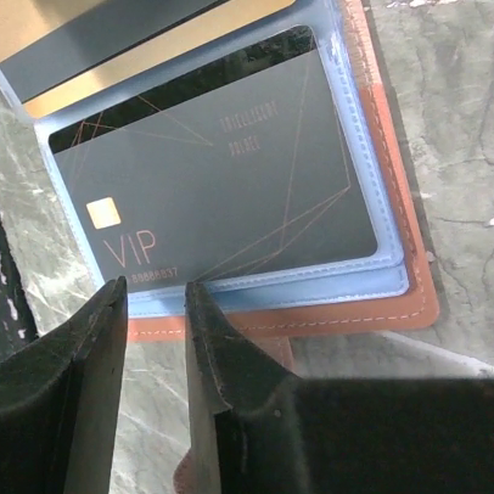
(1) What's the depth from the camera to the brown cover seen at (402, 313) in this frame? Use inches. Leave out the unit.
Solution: 5.0
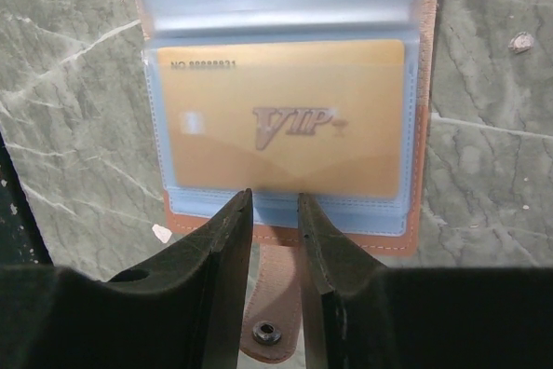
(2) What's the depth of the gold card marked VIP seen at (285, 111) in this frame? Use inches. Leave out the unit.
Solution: 5.5
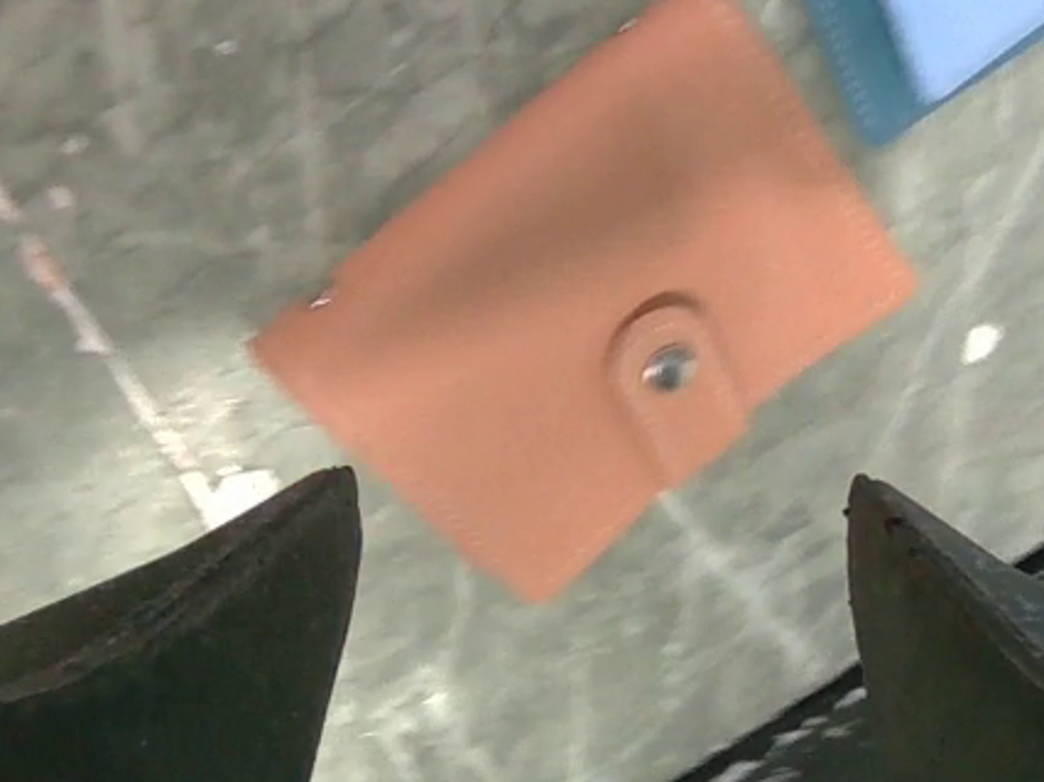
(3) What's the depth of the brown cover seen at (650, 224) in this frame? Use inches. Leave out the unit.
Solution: 8.4
